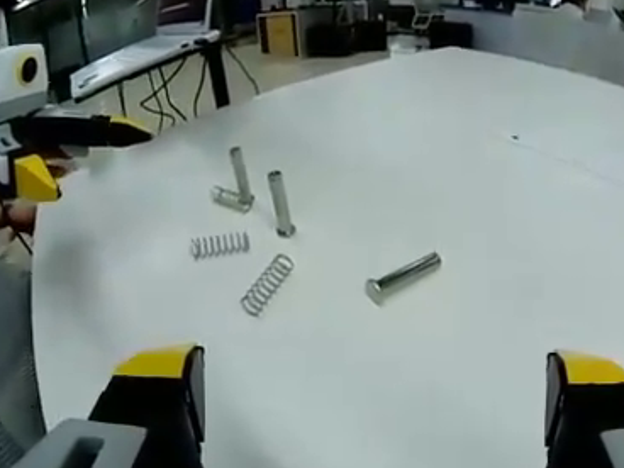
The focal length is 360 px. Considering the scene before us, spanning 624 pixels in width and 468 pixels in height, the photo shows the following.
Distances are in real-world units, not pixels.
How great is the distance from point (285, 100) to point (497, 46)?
13.198ft

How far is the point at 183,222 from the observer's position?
0.352 m

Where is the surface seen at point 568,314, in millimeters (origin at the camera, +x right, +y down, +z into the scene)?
(173, 61, 197)

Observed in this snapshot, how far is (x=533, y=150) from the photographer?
15.20 inches

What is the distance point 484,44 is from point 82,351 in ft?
15.126

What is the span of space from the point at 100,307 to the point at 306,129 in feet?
1.197

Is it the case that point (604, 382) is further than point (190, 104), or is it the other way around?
point (190, 104)

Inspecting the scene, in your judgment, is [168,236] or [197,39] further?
[197,39]

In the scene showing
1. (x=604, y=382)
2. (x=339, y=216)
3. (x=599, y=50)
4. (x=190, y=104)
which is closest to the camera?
(x=604, y=382)

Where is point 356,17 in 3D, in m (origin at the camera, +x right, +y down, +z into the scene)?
(0.572, -3.177, 4.587)

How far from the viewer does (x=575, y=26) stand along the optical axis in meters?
0.842

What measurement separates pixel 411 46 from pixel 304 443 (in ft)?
17.494

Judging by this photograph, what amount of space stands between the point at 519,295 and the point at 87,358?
0.322m

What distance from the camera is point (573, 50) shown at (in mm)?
849

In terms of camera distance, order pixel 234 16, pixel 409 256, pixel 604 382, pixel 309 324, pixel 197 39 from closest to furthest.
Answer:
1. pixel 604 382
2. pixel 309 324
3. pixel 409 256
4. pixel 197 39
5. pixel 234 16

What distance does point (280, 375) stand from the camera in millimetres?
206

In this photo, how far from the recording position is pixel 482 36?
3.487m

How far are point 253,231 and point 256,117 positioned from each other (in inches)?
12.63

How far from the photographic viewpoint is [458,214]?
30.5cm

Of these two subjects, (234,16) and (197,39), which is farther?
(234,16)

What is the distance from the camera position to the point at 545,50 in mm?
903

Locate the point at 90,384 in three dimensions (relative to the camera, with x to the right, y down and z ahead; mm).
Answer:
(-162, 110, 207)

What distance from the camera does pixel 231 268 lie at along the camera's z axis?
0.288 meters
